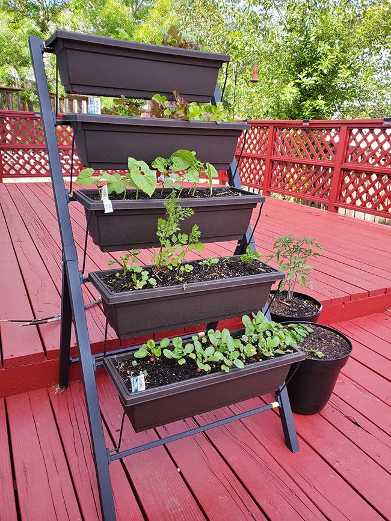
The distance from the camera to the brown plastic planter box near x=199, y=391 is 1.69 meters.
Looking through the camera, the horizontal support bar near x=191, y=431 is about 1.72 meters away.
The spot at x=361, y=432 has a depth from the camera of 2.01 meters.
Between the spot at x=299, y=398 and the spot at x=204, y=393, the one that lies farther from the camera is the spot at x=299, y=398.
